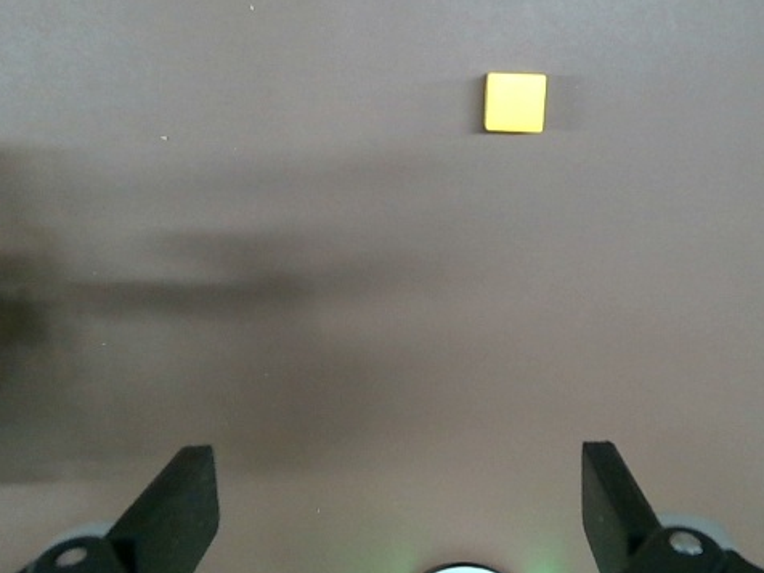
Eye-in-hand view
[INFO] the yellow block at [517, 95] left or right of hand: right
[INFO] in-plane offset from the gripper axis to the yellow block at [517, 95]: 8.2 cm to the right / 13.0 cm up
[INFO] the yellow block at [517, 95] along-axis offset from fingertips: 39.8 cm
